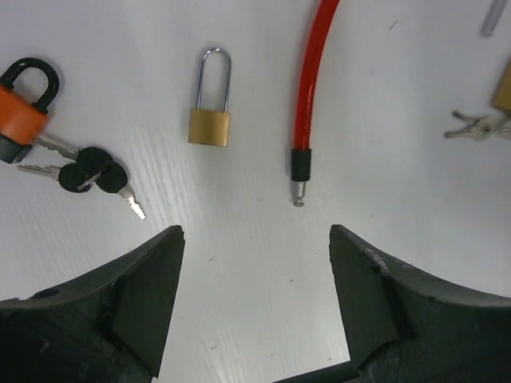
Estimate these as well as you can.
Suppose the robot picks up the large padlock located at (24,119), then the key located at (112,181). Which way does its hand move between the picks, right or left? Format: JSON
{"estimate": "right"}
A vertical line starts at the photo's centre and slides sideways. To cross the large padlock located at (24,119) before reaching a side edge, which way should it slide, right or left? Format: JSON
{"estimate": "left"}
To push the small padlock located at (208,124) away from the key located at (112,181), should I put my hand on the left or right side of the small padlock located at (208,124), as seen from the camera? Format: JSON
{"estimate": "left"}
